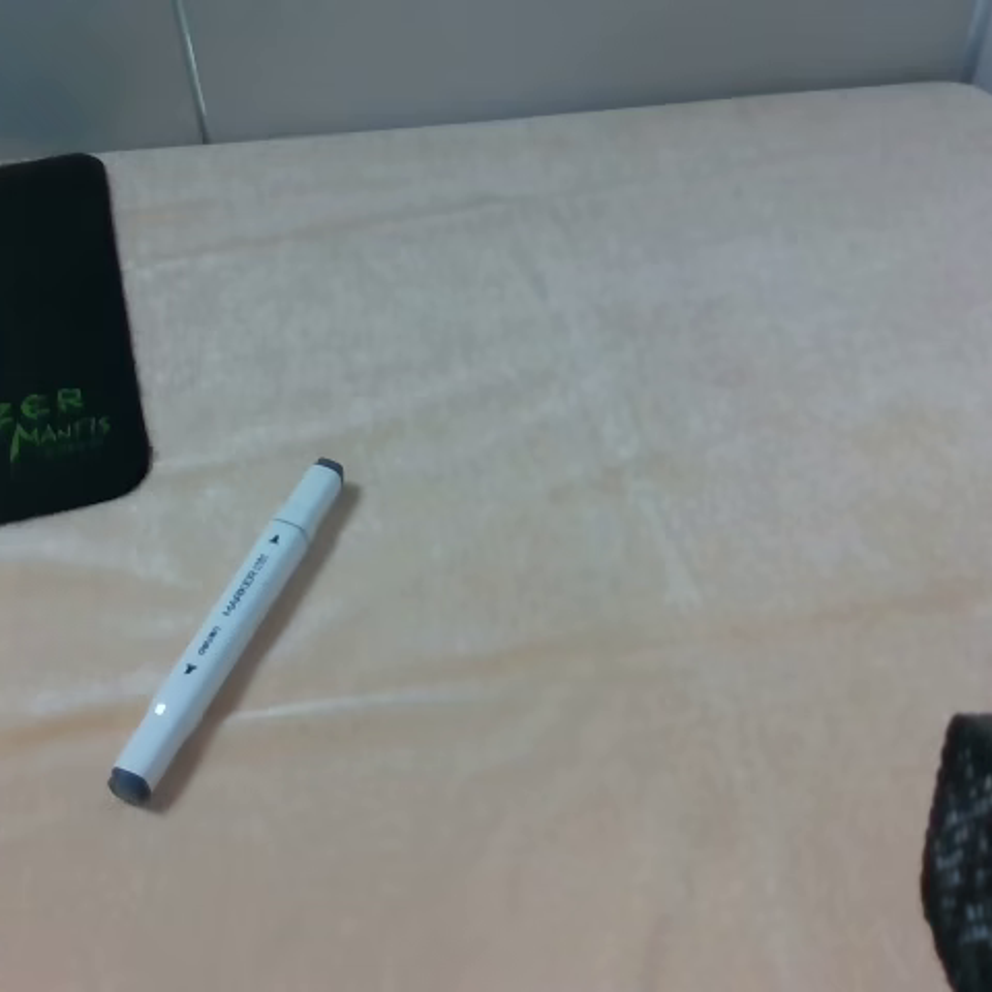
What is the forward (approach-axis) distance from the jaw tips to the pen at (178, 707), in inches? 9.9
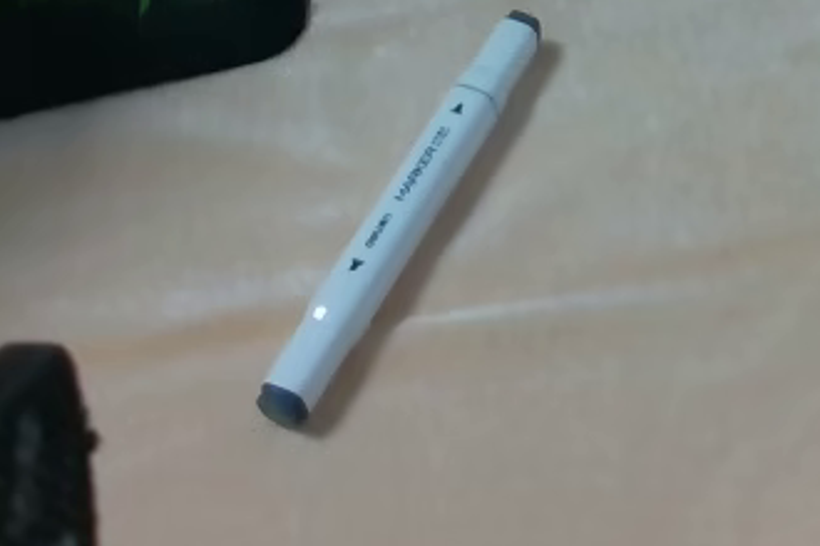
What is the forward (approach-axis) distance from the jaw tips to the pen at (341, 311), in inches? 9.9
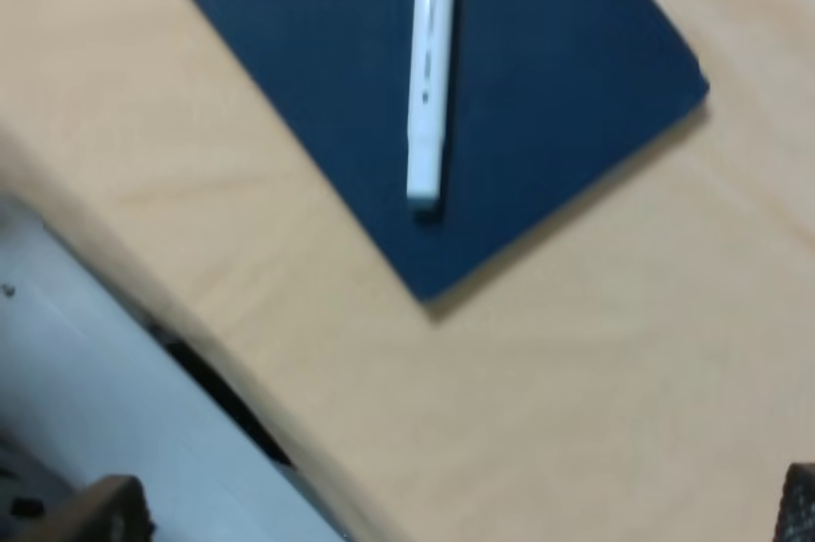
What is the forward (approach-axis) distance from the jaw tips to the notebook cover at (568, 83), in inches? 10.2
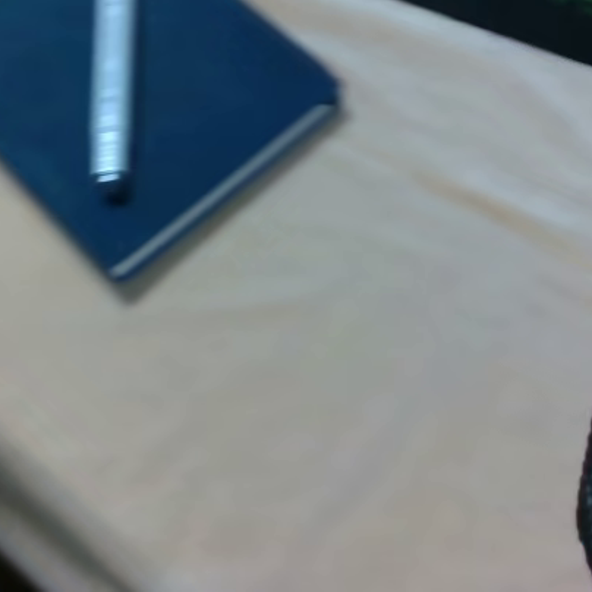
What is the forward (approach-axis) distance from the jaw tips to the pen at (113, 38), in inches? 14.0
